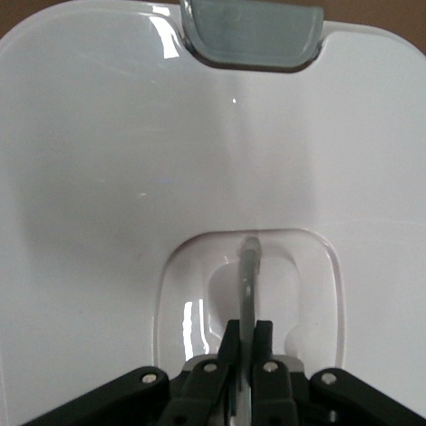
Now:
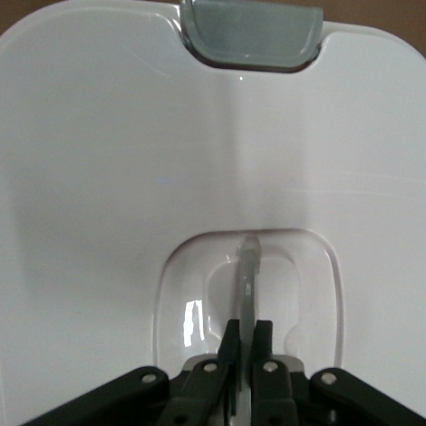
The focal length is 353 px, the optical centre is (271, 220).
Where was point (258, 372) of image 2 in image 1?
on the gripper
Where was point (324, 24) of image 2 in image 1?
moved
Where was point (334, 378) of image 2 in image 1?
on the gripper
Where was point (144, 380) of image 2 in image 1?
on the gripper
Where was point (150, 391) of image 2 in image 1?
on the gripper
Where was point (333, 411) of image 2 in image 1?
on the gripper
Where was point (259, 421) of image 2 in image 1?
on the gripper
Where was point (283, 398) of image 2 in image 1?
on the gripper
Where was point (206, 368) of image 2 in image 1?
on the gripper
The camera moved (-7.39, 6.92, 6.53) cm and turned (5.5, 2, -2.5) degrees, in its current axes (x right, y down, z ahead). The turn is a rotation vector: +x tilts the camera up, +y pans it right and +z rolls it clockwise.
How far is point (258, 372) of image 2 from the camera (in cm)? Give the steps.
Match in image 1: it moves with the camera, so can't triangulate
Estimated depth ≈ 11.6 cm
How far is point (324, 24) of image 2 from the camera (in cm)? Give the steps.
Match in image 1: it moved, so can't triangulate
Estimated depth ≈ 16.4 cm
